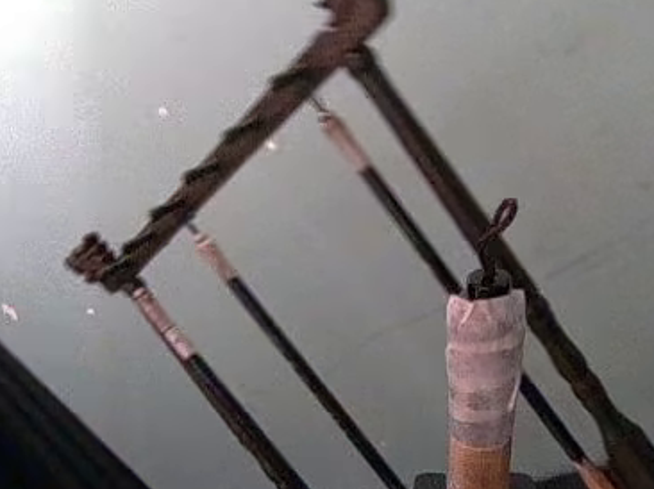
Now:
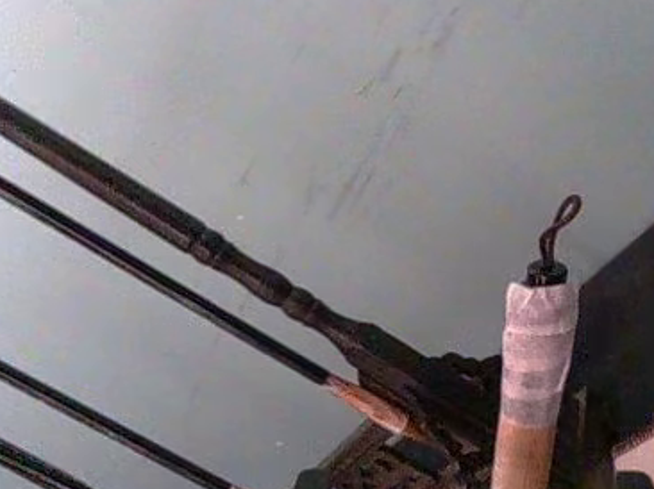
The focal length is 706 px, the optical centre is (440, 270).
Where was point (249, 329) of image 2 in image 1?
[535, 392]
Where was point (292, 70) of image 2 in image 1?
[587, 144]
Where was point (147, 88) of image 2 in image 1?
[443, 108]
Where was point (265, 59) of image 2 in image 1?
[567, 126]
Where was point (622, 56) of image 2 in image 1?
out of view
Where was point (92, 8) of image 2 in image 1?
[432, 26]
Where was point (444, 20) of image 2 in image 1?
out of view
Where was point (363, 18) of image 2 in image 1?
out of view
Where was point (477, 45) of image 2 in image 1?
out of view
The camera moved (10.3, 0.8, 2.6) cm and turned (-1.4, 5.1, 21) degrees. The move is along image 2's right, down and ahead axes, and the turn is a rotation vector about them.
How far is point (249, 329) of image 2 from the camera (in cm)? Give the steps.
Match in image 1: (535, 392)
Lens distortion: small
With the camera's turn undone = (535, 392) rotated by (1.4, -5.1, -21) degrees = (506, 343)
Parallax in x = 506 - 249 = 257 px
Pixels from centre = 506 - 440 = 66 px
Depth = (focal length * move right - pixels from centre * move ahead) / parallax = (706 * 10.3 - 66 * 2.6) / 257 = (7271.8 - 171.6) / 257 = 7100.2 / 257 = 27.6 cm
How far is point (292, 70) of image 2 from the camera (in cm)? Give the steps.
Match in image 1: (587, 144)
Lens distortion: small
With the camera's turn undone = (587, 144) rotated by (1.4, -5.1, -21) degrees = (467, 95)
Parallax in x = 467 - 292 = 175 px
Pixels from centre = 467 - 440 = 27 px
Depth = (focal length * move right - pixels from centre * move ahead) / parallax = (706 * 10.3 - 27 * 2.6) / 175 = (7271.8 - 70.2) / 175 = 7201.6 / 175 = 41.2 cm
